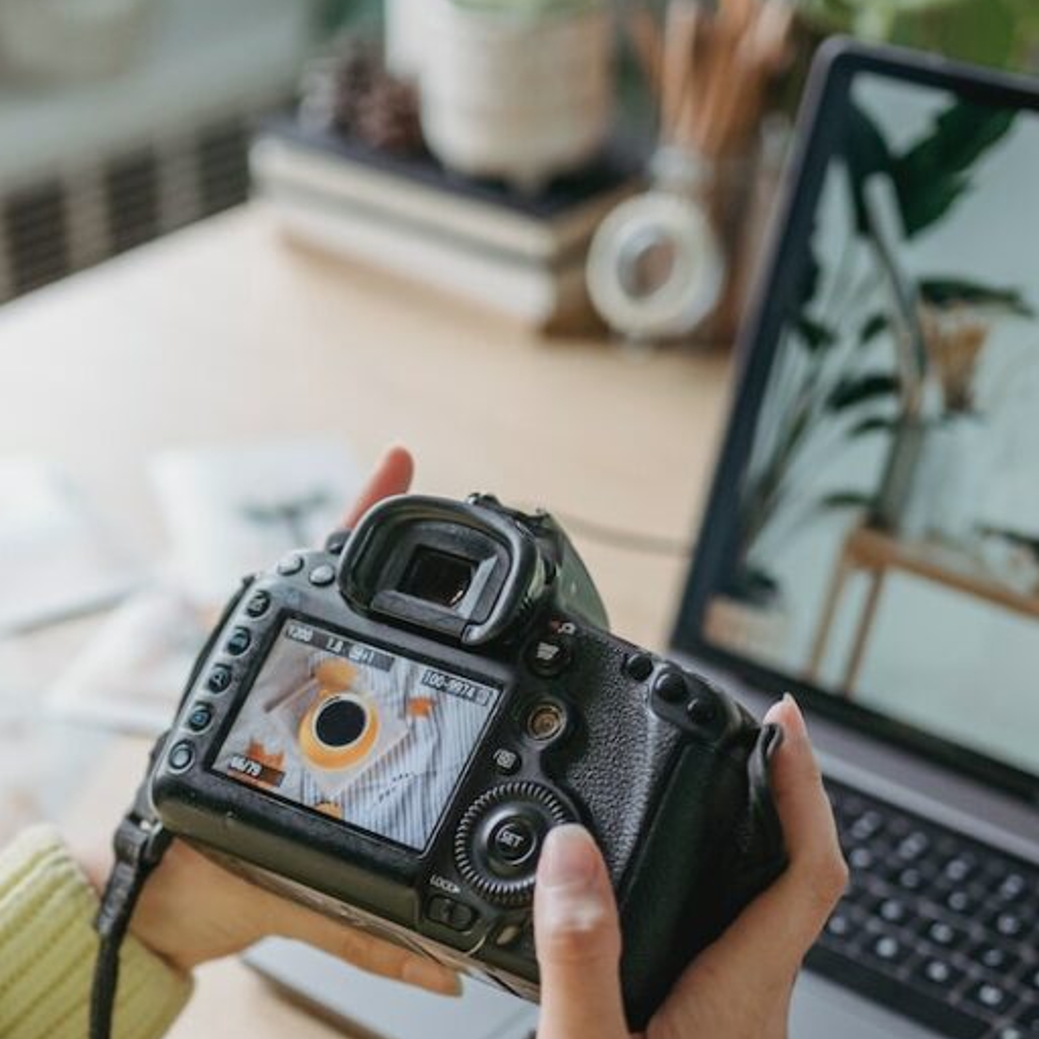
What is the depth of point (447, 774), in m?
0.622
